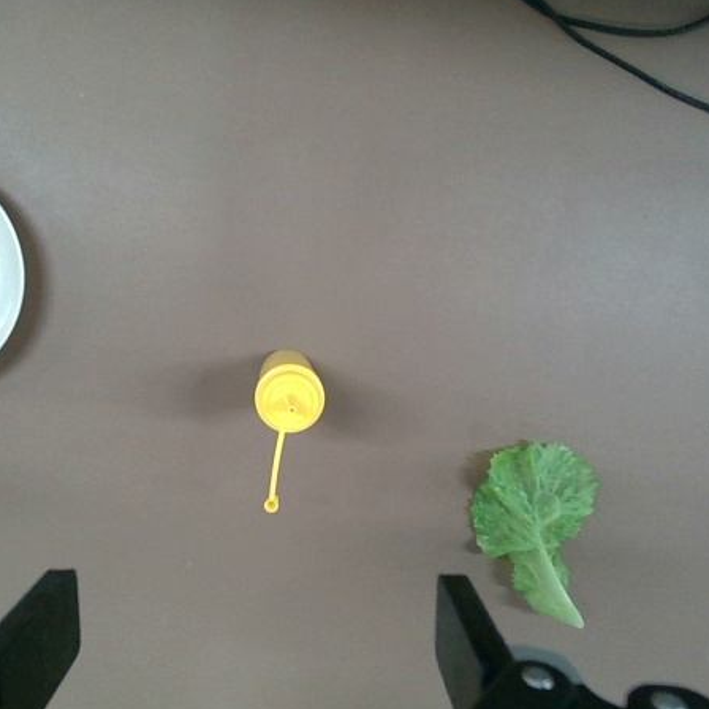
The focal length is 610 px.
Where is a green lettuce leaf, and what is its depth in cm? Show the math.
Location: (535, 513)
Edge pixels: (523, 596), (539, 442)
Size in pixels = sqrt((539 - 523)^2 + (596 - 442)^2) = 155 px
Real size ≈ 14.5 cm
Depth = focal length * real size / size in pixels = 610 * 14.5 / 155 = 57.1 cm
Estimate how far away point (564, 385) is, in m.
0.568
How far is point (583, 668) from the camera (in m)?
0.601
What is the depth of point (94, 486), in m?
0.566
